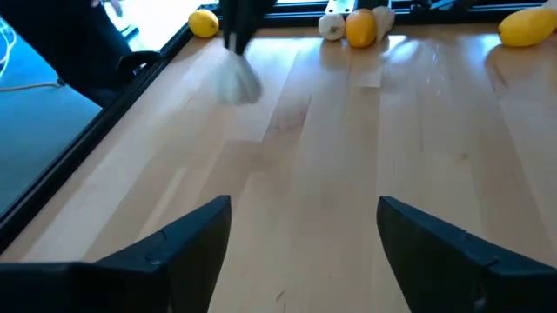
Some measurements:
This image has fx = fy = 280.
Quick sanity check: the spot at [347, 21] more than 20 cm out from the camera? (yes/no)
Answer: yes
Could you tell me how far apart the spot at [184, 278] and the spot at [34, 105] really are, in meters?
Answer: My estimate is 2.795 m.
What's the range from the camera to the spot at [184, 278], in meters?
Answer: I'd say 0.068 m.
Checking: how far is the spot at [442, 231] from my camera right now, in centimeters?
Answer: Depth: 7.4 cm.
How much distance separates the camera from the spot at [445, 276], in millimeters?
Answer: 69 mm from the camera.
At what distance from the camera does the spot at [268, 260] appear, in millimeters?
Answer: I'd estimate 259 mm.
